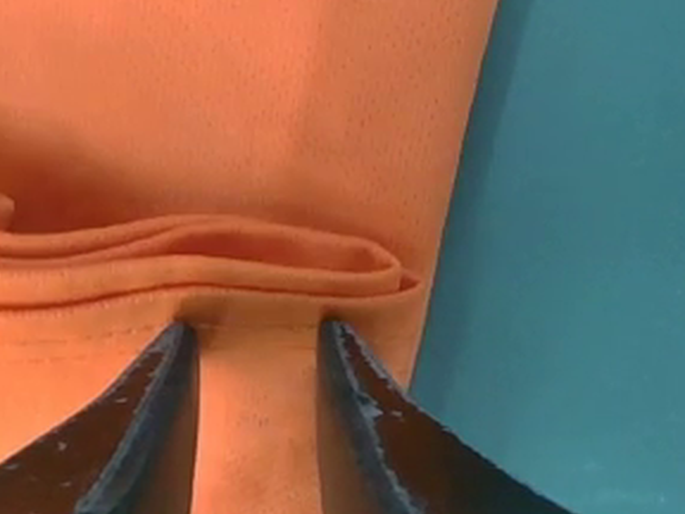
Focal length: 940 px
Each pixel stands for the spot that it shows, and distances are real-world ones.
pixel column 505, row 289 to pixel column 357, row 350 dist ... 1.5 inches.
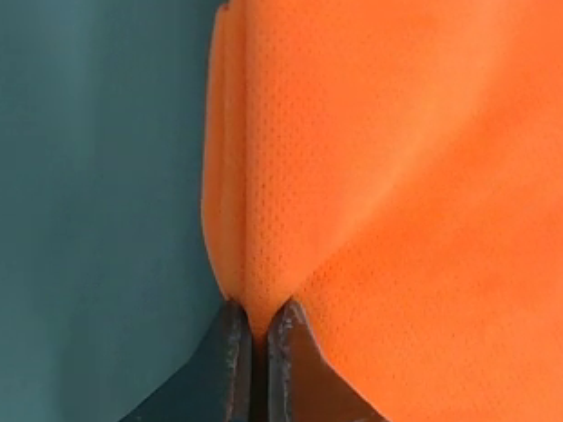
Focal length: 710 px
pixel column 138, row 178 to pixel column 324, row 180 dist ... 2.0 inches.
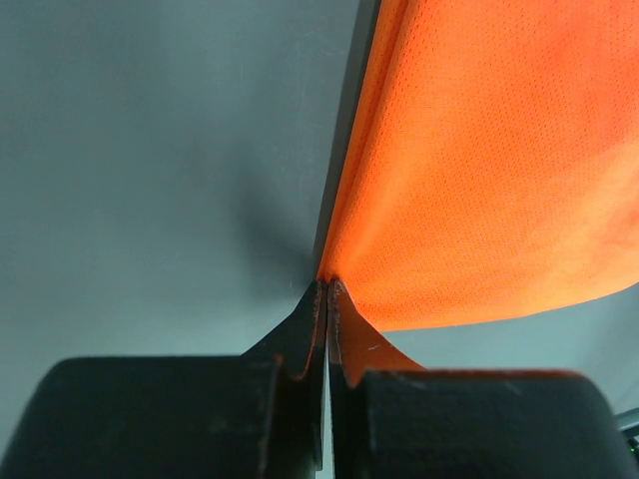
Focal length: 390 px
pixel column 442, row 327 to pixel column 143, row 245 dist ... 5.9 inches.
